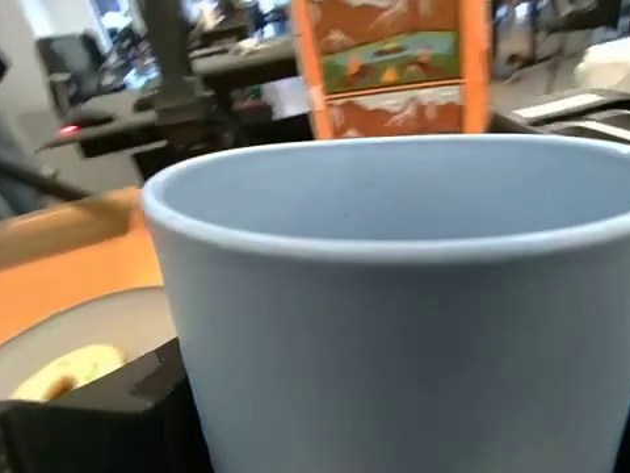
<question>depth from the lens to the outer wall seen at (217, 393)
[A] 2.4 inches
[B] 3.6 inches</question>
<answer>A</answer>
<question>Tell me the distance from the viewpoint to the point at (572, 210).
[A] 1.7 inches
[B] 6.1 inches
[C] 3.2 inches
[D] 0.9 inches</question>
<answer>C</answer>
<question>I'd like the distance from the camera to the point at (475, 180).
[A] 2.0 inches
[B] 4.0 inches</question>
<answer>B</answer>
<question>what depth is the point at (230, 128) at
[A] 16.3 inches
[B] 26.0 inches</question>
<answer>B</answer>
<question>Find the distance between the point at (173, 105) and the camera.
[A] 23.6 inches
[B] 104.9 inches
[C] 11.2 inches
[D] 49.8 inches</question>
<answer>A</answer>
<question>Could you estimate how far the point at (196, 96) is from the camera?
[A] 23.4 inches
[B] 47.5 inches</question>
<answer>A</answer>
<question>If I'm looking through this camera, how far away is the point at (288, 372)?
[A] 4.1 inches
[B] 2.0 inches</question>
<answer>B</answer>
